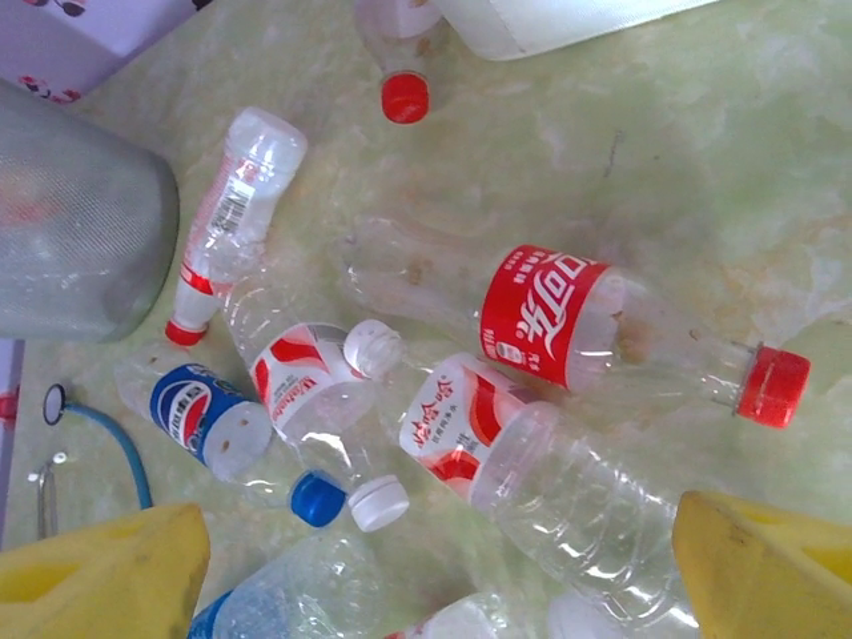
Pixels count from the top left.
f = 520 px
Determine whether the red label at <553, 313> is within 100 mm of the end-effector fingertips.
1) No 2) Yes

1)

